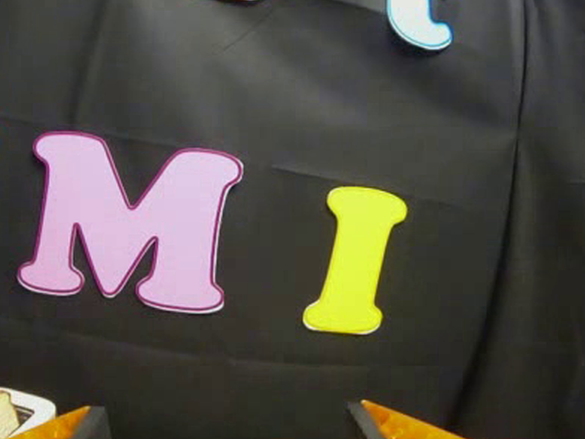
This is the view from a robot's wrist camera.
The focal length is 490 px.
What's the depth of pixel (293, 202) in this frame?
approx. 33in
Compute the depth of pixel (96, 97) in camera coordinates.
approx. 29in
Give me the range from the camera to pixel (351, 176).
approx. 34in
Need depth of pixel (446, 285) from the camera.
approx. 36in
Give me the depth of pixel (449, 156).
approx. 36in
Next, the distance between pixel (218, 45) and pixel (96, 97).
approx. 9in
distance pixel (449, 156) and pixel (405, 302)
approx. 13in
